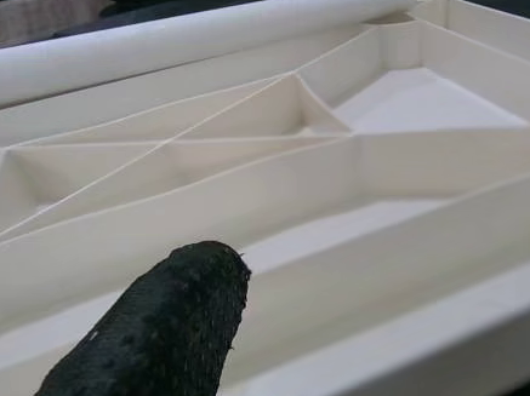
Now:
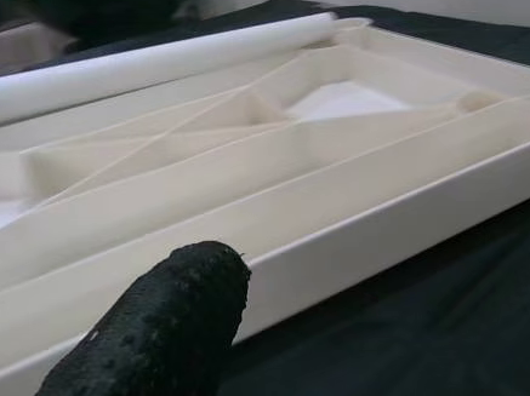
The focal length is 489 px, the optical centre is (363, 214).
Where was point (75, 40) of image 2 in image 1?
[112, 3]
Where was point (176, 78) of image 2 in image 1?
[205, 57]
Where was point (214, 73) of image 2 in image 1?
[253, 51]
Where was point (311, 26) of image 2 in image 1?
out of view
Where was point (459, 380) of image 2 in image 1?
out of view
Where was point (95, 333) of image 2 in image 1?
on the gripper
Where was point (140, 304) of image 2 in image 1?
on the gripper
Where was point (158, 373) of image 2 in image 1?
on the gripper
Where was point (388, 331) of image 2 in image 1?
out of view
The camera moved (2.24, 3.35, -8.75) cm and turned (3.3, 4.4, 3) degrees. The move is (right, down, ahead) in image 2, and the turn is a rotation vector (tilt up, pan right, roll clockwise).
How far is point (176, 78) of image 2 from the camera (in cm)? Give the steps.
Match in image 1: (205, 57)
Lens distortion: small
With the camera's turn undone = (205, 57) rotated by (-3.3, -4.4, -3) degrees = (158, 93)
Parallax in x = 158 − 176 = -18 px
Pixels from centre = 158 − 363 = -205 px
Depth = (focal length × move right − pixels from centre × move ahead) ÷ parallax = (489 × 2.24 − (-205) × (-8.75)) ÷ (-18) = (1095.36 − 1793.75) ÷ (-18) = -698.39 ÷ (-18) = 38.8 cm
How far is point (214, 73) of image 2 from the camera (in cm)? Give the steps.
Match in image 1: (253, 51)
Lens distortion: small
With the camera's turn undone = (253, 51) rotated by (-3.3, -4.4, -3) degrees = (207, 86)
Parallax in y = 86 − 73 = 13 px
Pixels from centre = 86 − 214 = -128 px
Depth = (focal length × move down − pixels from centre × move ahead) ÷ parallax = (489 × 3.35 − (-128) × (-8.75)) ÷ 13 = (1638.15 − 1120) ÷ 13 = 518.15 ÷ 13 = 39.9 cm
